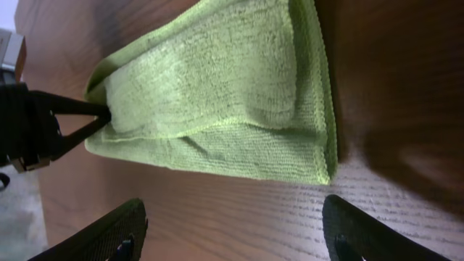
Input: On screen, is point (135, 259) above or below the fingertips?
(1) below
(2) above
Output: (1) below
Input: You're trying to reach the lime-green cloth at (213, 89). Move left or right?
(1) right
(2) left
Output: (2) left
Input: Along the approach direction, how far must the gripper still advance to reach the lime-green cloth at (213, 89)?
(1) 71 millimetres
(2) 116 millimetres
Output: (1) 71 millimetres
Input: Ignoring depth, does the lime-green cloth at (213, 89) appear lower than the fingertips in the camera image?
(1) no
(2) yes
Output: (1) no
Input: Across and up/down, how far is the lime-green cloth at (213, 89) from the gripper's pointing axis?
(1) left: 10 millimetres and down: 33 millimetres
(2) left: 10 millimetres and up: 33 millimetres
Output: (2) left: 10 millimetres and up: 33 millimetres
